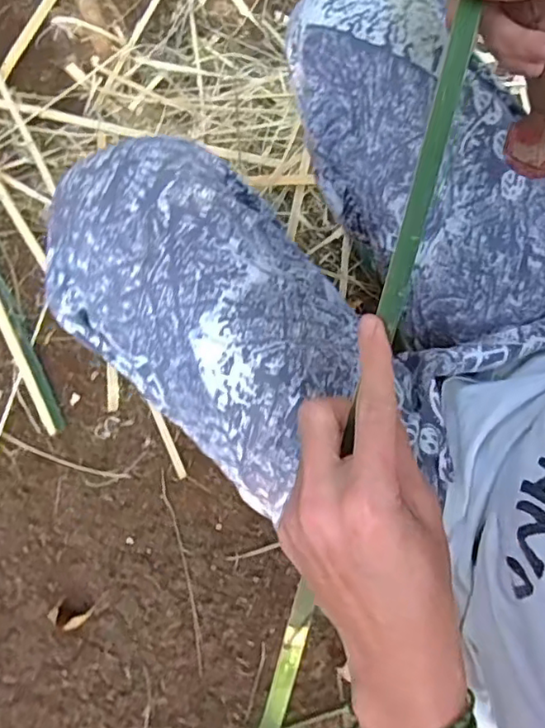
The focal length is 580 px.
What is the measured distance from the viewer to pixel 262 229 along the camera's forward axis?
371 mm

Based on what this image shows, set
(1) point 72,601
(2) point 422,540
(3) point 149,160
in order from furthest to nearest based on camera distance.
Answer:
1. (1) point 72,601
2. (3) point 149,160
3. (2) point 422,540

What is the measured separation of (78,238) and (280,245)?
0.13m

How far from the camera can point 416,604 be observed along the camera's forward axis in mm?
291

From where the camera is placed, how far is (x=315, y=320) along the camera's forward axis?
39.5cm

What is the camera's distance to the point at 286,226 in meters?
0.80

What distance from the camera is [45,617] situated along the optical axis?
74.8 centimetres

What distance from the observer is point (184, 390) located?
374mm

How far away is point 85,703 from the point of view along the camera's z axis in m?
0.73

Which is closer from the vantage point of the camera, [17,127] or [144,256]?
[144,256]

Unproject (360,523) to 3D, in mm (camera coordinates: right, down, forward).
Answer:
(39, 65, 277)

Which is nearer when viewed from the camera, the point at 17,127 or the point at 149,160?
the point at 149,160

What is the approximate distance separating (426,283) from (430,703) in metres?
0.28

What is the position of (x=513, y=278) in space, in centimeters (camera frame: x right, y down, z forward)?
(18.9, -7.0, 44.9)

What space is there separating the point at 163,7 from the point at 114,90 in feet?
0.56

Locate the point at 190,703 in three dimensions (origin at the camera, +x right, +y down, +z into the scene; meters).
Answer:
(-0.088, 0.351, 0.736)

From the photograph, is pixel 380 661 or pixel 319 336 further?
pixel 319 336

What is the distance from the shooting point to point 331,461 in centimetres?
30.1

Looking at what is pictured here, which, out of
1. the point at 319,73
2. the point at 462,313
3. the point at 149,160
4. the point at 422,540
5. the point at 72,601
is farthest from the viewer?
the point at 72,601

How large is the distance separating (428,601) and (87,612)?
0.56m

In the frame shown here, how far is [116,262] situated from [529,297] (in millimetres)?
320

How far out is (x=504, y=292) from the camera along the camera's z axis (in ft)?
1.51

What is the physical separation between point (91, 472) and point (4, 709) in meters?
0.25
